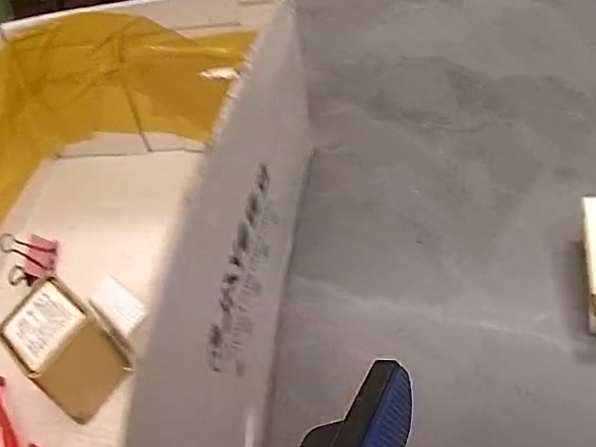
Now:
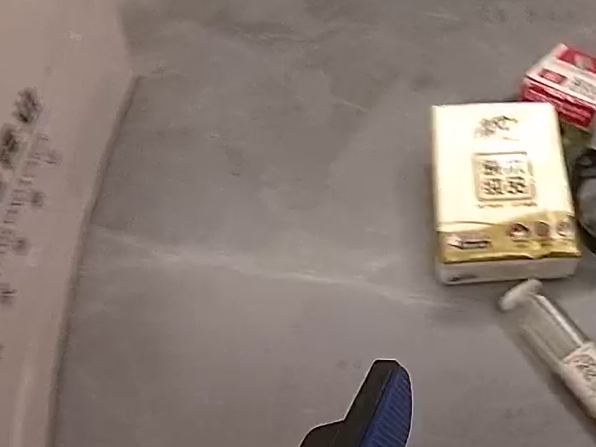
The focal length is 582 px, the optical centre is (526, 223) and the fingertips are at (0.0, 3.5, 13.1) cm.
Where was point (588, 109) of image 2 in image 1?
out of view
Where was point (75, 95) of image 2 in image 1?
[286, 167]
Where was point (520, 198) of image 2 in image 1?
out of view
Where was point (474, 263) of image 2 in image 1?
out of view
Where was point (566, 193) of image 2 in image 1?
out of view
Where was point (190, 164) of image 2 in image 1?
[378, 231]
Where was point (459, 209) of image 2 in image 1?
out of view
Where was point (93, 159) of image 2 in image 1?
[291, 219]
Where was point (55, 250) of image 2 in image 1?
[271, 293]
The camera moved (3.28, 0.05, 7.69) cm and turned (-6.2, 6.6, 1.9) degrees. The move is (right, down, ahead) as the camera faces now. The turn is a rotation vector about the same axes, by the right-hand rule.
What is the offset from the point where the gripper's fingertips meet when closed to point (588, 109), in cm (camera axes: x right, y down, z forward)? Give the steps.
Same point in image 1: out of view, so can't triangulate
Depth ≈ 26.0 cm
Right of the camera = (x - centre x) × depth / focal length = (588 - 526) × 26.0 / 582 = 2.8 cm
Down from the camera = (y - centre y) × depth / focal length = (109 - 223) × 26.0 / 582 = -5.1 cm
From the fingertips = (right, down, depth) - fingertips = (2.8, -5.1, 26.0) - (0.0, 3.5, 13.1) = (2.8, -8.6, 12.9) cm
Between the fingers? no
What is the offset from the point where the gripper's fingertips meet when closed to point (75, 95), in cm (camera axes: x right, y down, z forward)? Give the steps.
Same point in image 1: (286, 167)
Lens distortion: too large to triangulate
Depth ≈ 18.7 cm
Right of the camera ≈ -19.2 cm
Down from the camera ≈ -5.4 cm
From the fingertips = (right, down, depth) - fingertips = (-19.2, -5.4, 18.7) - (0.0, 3.5, 13.1) = (-19.2, -8.9, 5.6) cm
Between the fingers? no
